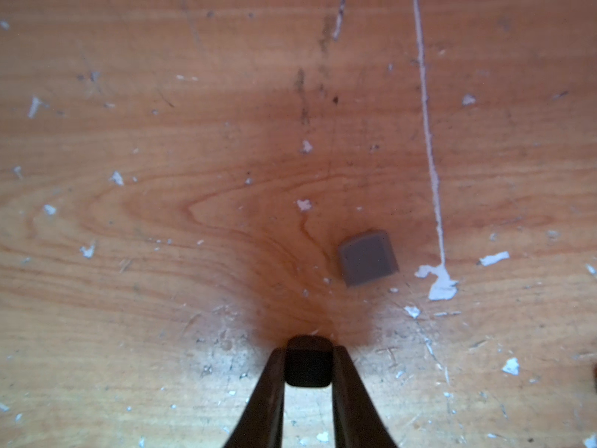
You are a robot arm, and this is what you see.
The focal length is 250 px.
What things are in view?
A small grey block, a small black object at the dark gripper's tips, part of a dark object at the right edge, and a scratched wooden surface.
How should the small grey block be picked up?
Gently, by its opposite sides.
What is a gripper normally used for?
It is used to grasp, hold and move objects.
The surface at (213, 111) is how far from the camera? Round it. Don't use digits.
three inches
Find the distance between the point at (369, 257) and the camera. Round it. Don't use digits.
three inches
